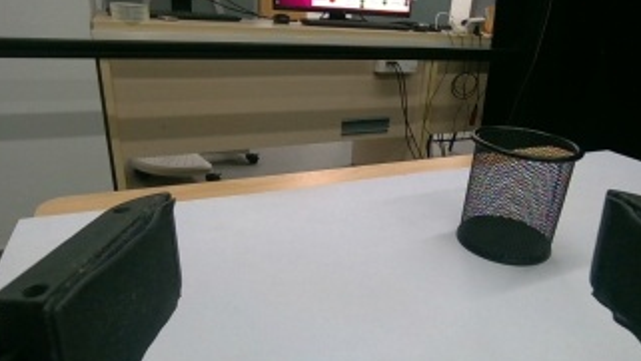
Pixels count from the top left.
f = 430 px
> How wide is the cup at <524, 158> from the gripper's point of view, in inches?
Approximately 3.0 inches.
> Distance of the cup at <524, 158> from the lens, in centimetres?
Approximately 32.9 centimetres.
